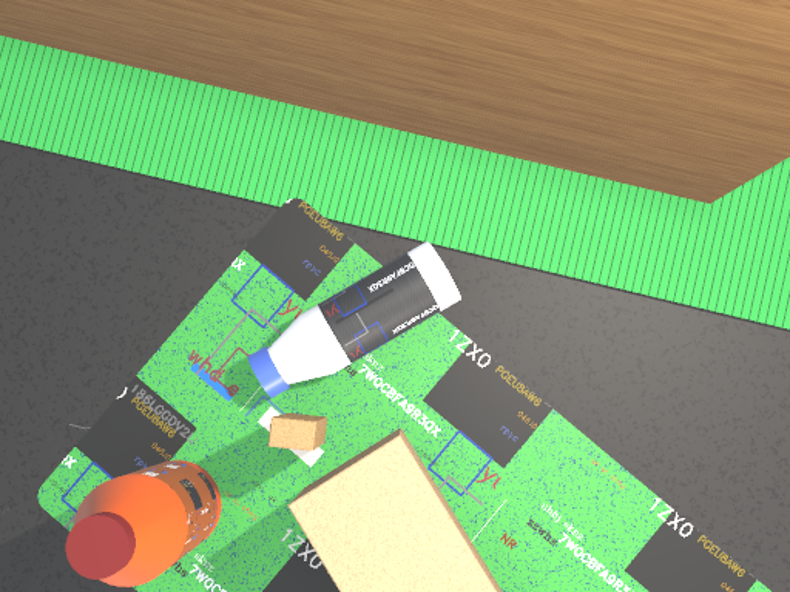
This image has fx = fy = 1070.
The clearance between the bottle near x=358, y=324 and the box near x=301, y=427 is 0.5 in.
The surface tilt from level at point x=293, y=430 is 0°.
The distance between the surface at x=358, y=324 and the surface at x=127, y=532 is 7.8 in.
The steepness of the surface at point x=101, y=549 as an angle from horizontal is 0°.
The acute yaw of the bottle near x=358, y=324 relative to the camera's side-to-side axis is 30°.
